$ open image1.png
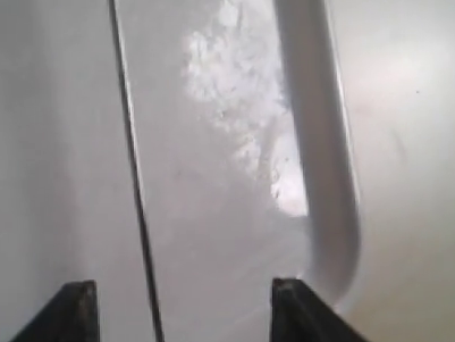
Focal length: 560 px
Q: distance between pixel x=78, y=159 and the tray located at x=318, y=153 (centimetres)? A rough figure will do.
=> Somewhere around 10 cm.
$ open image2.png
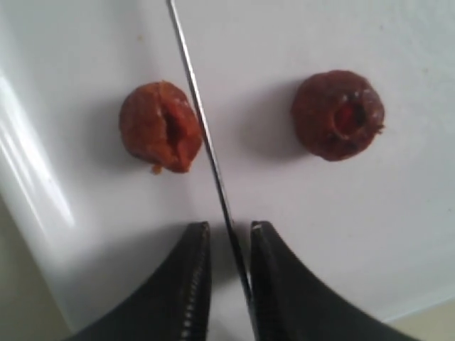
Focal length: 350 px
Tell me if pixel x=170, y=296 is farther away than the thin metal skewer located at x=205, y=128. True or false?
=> false
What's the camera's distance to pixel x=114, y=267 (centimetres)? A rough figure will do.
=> The camera is 12 cm from pixel x=114, y=267.
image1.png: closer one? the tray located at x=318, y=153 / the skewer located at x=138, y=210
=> The skewer is nearer the lens.
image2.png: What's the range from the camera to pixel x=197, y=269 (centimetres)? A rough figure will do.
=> Pixel x=197, y=269 sits about 9 cm away.
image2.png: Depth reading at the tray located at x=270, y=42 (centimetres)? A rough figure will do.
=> Maybe 11 cm.
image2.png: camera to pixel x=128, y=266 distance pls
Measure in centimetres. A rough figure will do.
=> The camera is 12 cm from pixel x=128, y=266.
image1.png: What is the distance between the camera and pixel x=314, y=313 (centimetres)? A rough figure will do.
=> Maybe 10 cm.
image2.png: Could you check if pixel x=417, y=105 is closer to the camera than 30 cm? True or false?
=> true
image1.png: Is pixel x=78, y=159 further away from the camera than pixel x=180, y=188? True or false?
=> false
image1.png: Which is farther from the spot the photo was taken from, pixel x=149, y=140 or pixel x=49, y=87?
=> That would be pixel x=149, y=140.
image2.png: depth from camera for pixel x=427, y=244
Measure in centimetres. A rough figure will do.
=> Close to 13 cm.
